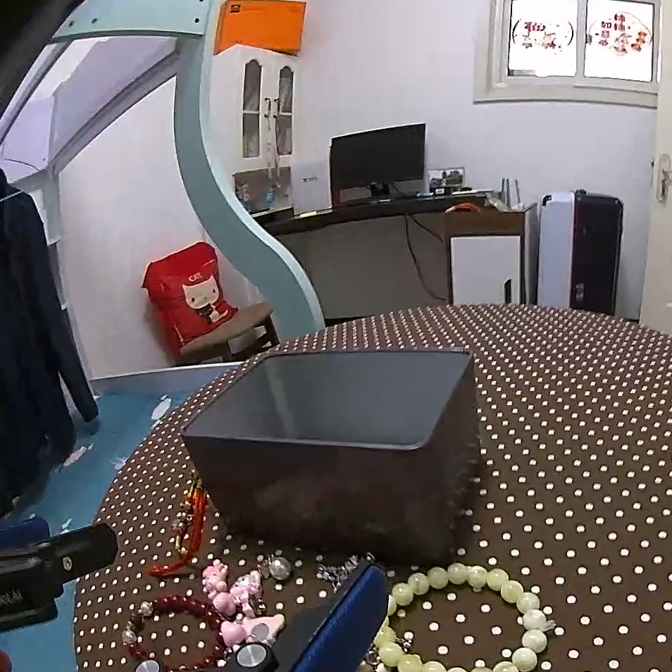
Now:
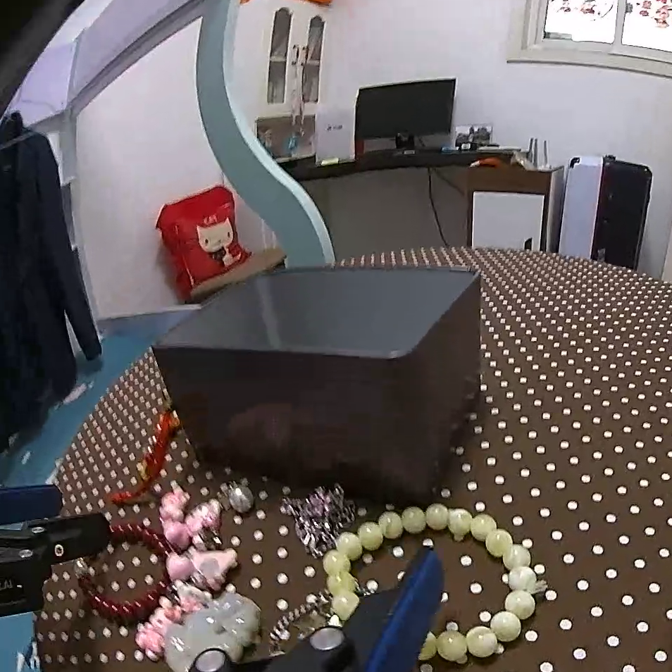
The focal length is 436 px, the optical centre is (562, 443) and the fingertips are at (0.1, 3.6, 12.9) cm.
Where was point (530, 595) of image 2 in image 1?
[542, 633]
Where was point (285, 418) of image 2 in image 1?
[310, 496]
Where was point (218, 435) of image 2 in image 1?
[247, 511]
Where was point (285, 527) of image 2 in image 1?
[324, 591]
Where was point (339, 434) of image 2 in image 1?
[364, 509]
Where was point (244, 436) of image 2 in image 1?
[273, 512]
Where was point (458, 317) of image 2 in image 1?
[459, 399]
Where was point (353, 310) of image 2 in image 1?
[362, 397]
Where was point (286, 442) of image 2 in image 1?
[314, 516]
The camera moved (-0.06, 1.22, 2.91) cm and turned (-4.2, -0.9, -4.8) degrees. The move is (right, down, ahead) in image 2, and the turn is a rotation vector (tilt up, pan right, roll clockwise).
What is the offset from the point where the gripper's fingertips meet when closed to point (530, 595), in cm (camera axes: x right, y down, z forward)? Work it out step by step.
In image 1: (542, 633)
Lens distortion: small
Without the rotation = (542, 633) rotated by (4.2, 0.9, 4.8) degrees = (535, 594)
Shift in x = 535 - 530 = 5 px, too small to triangulate
Estimated depth ≈ 13.5 cm
Right of the camera ≈ -1.0 cm
Down from the camera ≈ 4.9 cm
From the fingertips = (right, down, depth) - fingertips = (-1.0, 4.9, 13.5) - (0.1, 3.6, 12.9) = (-1.1, 1.3, 0.6) cm
Would the fingertips close on that exact spot? maybe
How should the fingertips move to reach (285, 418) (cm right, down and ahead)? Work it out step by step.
In image 1: (310, 496)
Lens distortion: too large to triangulate
Estimated depth ≈ 14.2 cm
Right of the camera ≈ -10.6 cm
Down from the camera ≈ -1.0 cm
From the fingertips = (right, down, depth) - fingertips = (-10.6, -1.0, 14.2) - (0.1, 3.6, 12.9) = (-10.7, -4.6, 1.3) cm
Would the fingertips close on that exact spot? no
